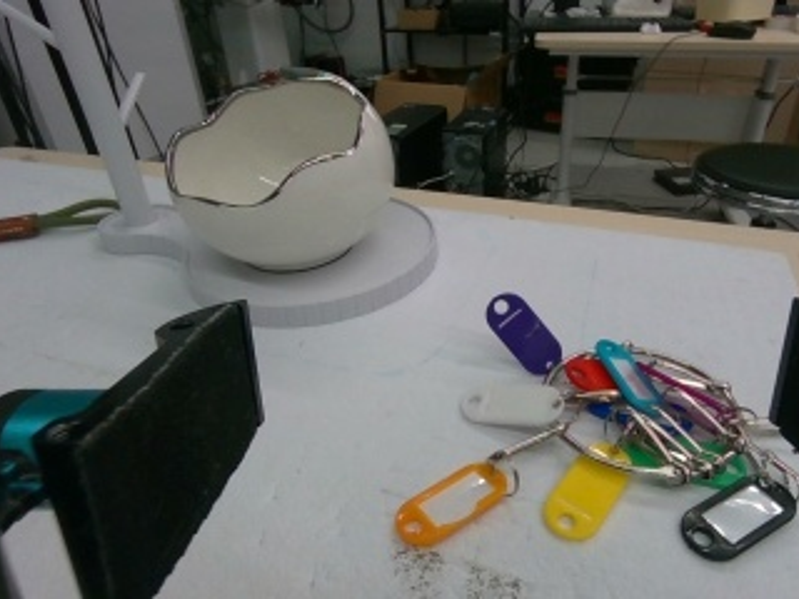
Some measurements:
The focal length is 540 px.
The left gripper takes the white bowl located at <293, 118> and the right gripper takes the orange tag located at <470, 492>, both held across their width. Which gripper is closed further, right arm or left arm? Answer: right arm
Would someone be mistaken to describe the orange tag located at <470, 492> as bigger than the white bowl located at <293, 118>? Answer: yes
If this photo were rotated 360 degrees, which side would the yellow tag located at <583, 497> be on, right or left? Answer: right
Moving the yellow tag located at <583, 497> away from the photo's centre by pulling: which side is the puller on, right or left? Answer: right
